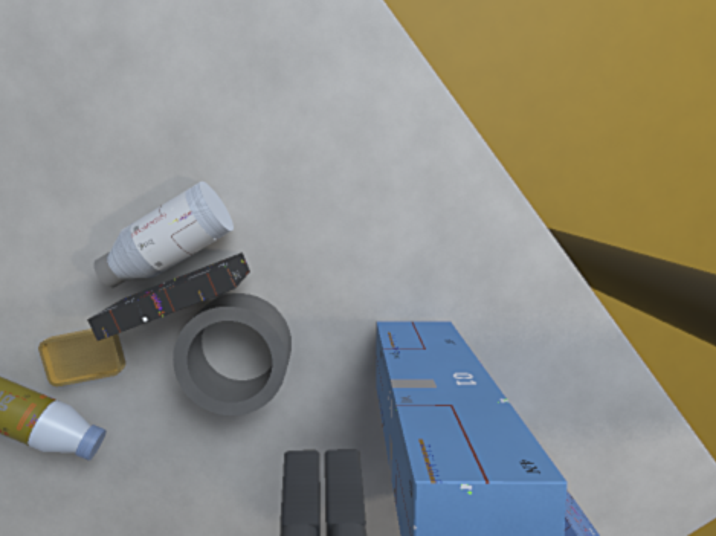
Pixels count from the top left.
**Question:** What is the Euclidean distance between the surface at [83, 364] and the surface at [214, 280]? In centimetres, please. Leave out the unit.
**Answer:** 19

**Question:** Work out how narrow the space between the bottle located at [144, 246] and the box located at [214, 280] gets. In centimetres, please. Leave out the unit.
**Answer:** 1

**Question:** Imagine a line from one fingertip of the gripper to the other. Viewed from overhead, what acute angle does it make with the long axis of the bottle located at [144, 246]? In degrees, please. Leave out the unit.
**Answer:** 30

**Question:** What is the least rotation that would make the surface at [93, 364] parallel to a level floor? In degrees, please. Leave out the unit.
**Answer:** 1

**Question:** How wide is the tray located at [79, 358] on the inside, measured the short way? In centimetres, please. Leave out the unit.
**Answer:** 4

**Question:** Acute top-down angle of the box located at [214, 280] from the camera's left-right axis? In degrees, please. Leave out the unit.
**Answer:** 21

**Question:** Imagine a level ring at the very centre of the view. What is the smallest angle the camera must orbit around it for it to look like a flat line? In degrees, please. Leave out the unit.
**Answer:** 79

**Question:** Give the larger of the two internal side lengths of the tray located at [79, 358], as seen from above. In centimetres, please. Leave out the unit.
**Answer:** 7

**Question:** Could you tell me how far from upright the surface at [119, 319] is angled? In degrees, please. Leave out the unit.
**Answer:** 90

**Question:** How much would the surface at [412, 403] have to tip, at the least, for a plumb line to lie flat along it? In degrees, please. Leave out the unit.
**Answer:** 0

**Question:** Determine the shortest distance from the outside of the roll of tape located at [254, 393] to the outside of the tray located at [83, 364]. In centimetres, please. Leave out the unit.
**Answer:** 7

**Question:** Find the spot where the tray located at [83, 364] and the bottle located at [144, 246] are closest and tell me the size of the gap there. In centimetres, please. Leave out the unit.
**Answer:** 5

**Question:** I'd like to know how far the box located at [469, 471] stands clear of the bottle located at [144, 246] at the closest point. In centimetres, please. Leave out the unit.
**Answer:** 16

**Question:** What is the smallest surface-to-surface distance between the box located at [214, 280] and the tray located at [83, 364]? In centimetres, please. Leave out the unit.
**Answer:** 2

